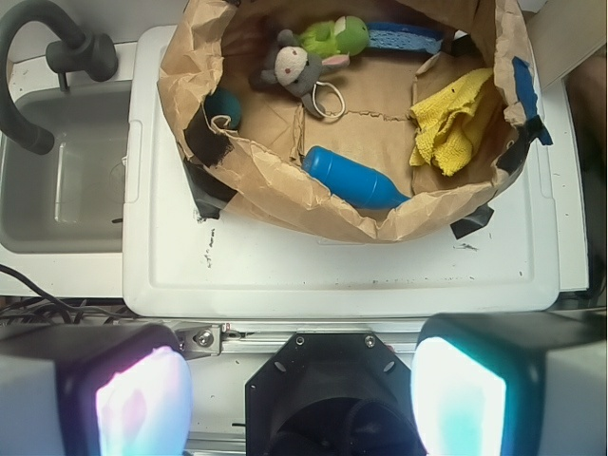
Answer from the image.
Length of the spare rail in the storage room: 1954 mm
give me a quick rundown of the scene An open brown paper bag is taped down on a white surface and holds a blue bottle, a yellow cloth, a grey plush toy and a few other items. A grey sink with a dark faucet is on the left. Part of the gripper, with two brightly lit ends, shows along the bottom.
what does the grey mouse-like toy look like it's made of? Soft plush fabric
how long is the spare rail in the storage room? The spare rail is 1954 mm long.
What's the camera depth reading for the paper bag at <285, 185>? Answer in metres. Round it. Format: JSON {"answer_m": 0.17}
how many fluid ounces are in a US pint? There are 16 US fluid ounces in a US pint.
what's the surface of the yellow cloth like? Bumpy and textured
